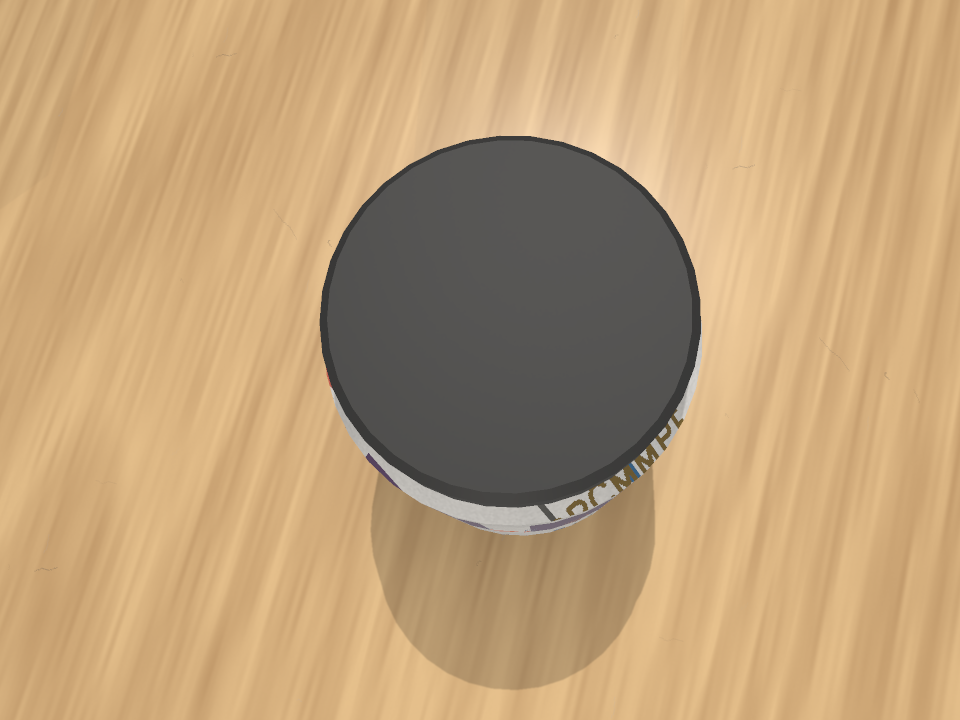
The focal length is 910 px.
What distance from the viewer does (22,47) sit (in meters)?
0.334

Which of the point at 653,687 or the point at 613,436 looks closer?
the point at 613,436

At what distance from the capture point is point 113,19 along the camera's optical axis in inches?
13.14

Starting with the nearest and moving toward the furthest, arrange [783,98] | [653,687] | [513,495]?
1. [513,495]
2. [653,687]
3. [783,98]

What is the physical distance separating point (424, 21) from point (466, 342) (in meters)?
0.188

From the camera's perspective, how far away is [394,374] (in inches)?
7.03

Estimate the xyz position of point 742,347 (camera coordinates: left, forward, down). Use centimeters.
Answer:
(-8.4, 29.3, -0.4)

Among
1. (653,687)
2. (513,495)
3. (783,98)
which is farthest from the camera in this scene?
(783,98)

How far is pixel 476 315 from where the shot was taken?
180mm

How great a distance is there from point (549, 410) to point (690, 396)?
36 mm

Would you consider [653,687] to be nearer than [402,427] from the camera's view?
No

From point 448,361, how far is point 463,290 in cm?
1.5

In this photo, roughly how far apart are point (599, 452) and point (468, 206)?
0.184ft

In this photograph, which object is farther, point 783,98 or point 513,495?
point 783,98

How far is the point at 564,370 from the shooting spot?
17.7 cm

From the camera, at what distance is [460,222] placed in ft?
0.605

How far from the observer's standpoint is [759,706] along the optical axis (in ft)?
0.887

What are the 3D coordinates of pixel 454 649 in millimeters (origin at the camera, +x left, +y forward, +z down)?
(8, 279, 89)

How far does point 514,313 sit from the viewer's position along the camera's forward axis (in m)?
0.180

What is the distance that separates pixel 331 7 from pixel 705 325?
175mm

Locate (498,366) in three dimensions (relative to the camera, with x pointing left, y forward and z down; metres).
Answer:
(-0.004, 0.178, 0.001)

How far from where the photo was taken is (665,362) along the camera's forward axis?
176 mm

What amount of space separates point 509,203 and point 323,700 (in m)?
0.174
